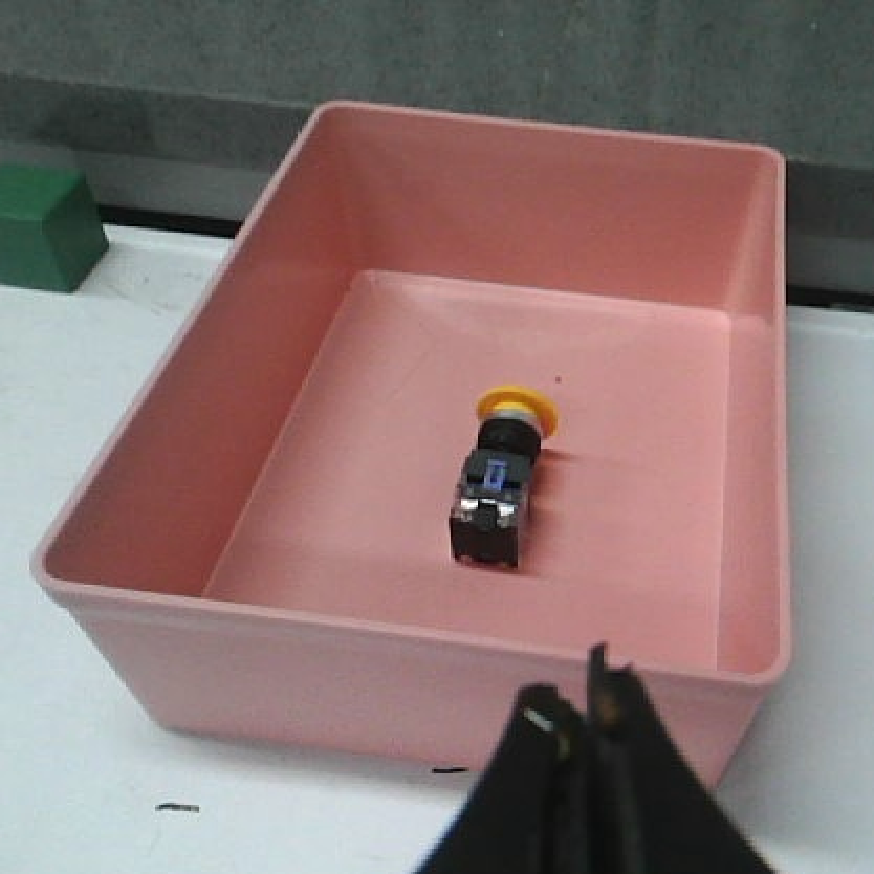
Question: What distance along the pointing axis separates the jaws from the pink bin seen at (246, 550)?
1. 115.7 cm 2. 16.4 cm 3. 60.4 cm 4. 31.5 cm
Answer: 4.

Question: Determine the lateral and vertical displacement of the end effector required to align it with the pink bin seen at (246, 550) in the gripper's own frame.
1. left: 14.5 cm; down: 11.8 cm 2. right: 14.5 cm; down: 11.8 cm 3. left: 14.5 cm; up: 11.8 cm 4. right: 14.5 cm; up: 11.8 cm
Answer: 1.

